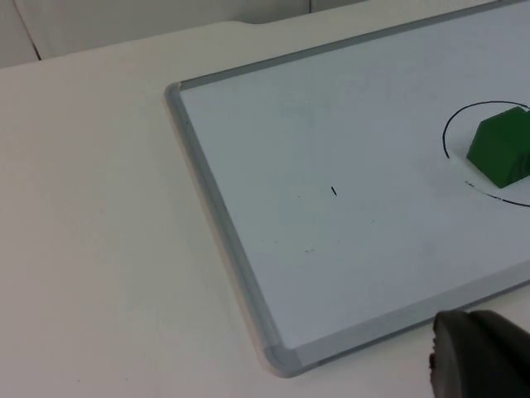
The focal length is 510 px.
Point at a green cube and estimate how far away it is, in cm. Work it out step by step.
Position in the image: (501, 149)
Edge pixels: (498, 114), (498, 186)
Apparent span = 186 - 114 = 72 px
True span ≈ 6.9 cm
Depth = focal length · true span / apparent span = 510 · 6.9 / 72 = 48.9 cm
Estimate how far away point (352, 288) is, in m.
0.434
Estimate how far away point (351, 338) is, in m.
0.405
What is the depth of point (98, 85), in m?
0.640
